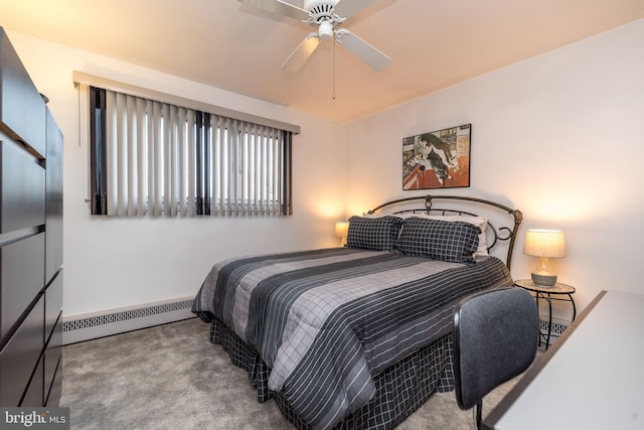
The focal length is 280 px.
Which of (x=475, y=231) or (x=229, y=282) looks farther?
(x=475, y=231)

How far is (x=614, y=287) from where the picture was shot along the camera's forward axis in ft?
6.98

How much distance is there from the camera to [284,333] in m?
1.42

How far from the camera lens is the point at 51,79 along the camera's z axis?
233 centimetres

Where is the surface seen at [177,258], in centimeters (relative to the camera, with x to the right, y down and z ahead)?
(-153, 46, 293)

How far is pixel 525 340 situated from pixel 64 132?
3452 millimetres

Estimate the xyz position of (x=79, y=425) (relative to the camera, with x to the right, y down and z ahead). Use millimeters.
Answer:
(-1285, 1117, 1465)

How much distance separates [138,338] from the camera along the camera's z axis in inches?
97.5

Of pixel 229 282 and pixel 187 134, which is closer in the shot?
pixel 229 282

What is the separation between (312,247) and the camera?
4.06 meters

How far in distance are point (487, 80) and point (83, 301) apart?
173 inches

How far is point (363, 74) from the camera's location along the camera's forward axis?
2809 mm

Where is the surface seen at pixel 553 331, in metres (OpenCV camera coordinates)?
(2.03, 1.02, 2.41)

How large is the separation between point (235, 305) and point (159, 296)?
1432 mm

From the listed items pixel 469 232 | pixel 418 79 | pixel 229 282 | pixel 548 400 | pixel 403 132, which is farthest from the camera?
pixel 403 132

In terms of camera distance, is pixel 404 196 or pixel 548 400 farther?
pixel 404 196

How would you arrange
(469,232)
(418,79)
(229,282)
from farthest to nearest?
(418,79)
(469,232)
(229,282)

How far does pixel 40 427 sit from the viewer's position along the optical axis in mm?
929

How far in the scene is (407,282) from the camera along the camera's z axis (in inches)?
68.5

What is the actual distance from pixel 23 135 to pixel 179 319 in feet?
8.37

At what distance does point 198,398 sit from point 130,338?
125cm

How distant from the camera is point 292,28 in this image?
212cm

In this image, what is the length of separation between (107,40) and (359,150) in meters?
3.06
